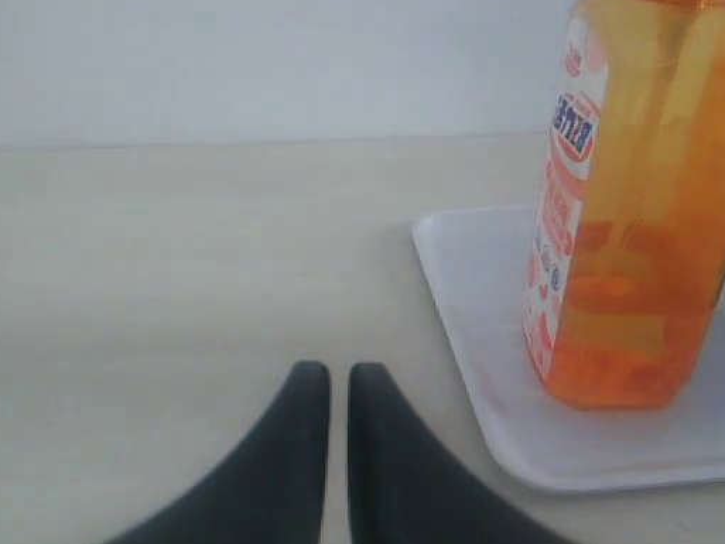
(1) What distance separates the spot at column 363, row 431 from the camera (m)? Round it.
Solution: 0.09 metres
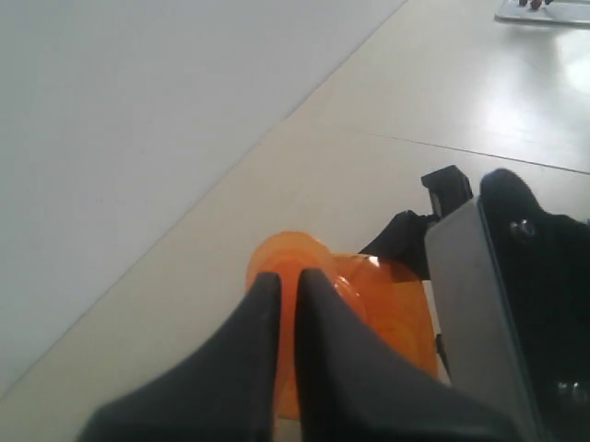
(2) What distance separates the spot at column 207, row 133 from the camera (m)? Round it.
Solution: 0.57 metres
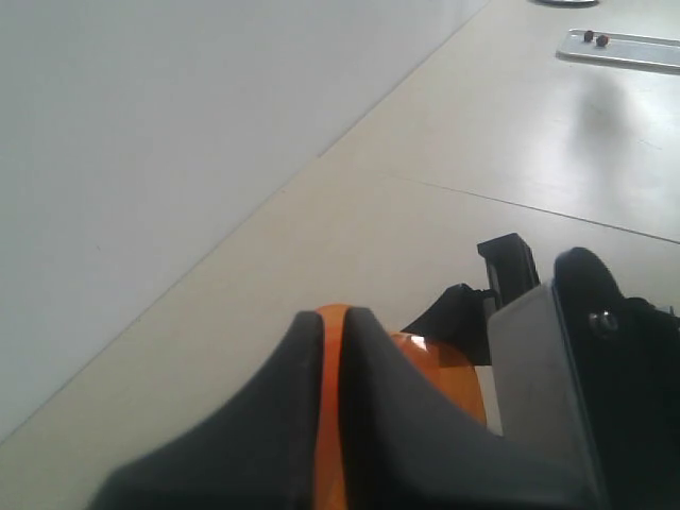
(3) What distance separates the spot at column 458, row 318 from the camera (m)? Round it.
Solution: 0.24 metres
